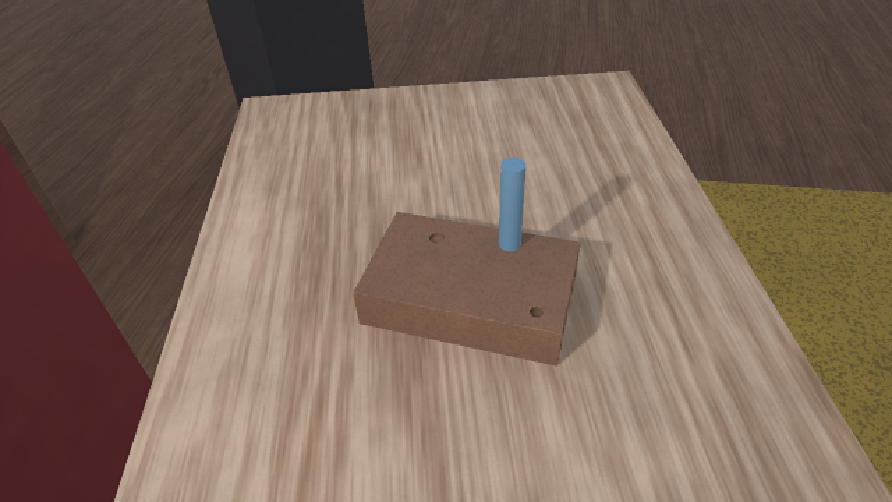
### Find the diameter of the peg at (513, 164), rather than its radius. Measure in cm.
approximately 1.5 cm

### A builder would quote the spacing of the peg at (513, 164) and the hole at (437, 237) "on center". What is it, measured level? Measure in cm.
approximately 5.0 cm

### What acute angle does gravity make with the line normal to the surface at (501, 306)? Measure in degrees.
approximately 0 deg

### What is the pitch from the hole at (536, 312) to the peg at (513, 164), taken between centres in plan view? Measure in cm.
approximately 6.3 cm

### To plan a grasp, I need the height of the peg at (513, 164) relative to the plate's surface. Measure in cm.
approximately 6.6 cm

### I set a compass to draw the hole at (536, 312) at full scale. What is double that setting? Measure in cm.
approximately 0.8 cm

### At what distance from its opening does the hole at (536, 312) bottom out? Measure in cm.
approximately 0.4 cm

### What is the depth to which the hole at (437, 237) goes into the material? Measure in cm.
approximately 0.3 cm

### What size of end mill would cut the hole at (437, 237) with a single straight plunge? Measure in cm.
approximately 1.1 cm

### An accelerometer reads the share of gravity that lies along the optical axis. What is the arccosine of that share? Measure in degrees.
approximately 47 deg

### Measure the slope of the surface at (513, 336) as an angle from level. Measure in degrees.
approximately 90 deg

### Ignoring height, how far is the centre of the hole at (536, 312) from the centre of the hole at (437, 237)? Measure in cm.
approximately 9.3 cm

